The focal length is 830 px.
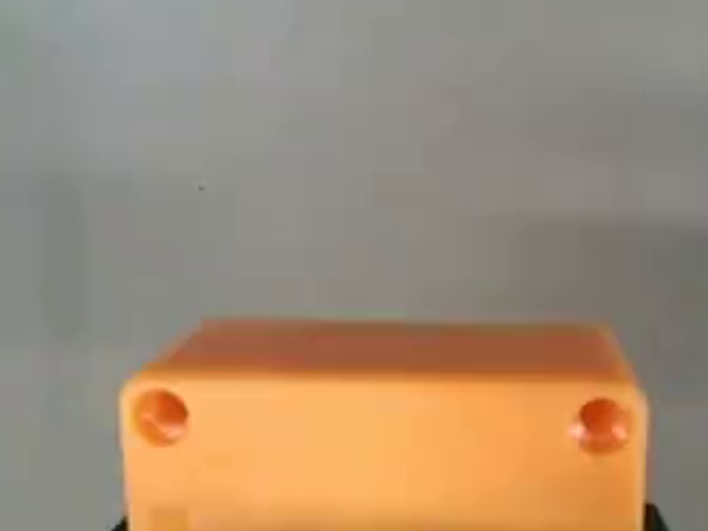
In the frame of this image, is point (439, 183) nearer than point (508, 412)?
No

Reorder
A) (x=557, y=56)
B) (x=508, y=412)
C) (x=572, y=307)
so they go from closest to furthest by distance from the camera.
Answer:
(x=508, y=412), (x=557, y=56), (x=572, y=307)

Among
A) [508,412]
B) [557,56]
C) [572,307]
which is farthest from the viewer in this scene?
[572,307]

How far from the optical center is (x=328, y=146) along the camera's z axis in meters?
0.373

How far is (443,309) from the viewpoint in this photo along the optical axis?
0.384 m

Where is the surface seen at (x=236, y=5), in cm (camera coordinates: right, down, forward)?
(-5.0, -11.2, 36.3)

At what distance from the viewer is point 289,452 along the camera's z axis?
121mm

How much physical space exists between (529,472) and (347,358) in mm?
33

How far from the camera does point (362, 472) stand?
0.120m

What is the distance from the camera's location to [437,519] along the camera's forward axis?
4.71 inches

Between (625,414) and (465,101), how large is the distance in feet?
0.864

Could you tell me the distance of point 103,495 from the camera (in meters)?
0.429

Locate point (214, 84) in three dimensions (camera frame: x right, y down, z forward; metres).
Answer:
(-0.060, -0.080, 0.372)

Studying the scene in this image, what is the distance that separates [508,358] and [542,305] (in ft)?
0.844

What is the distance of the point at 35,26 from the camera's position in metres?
0.376

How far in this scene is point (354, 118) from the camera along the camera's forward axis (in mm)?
368

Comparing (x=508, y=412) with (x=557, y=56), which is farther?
(x=557, y=56)

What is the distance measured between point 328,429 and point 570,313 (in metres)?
0.278

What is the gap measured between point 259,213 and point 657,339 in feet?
0.632

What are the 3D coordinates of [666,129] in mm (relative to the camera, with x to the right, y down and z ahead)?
(137, -60, 352)

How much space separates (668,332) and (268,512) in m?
0.296

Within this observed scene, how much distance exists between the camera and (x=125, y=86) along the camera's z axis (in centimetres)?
37.8

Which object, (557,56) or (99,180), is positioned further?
(99,180)
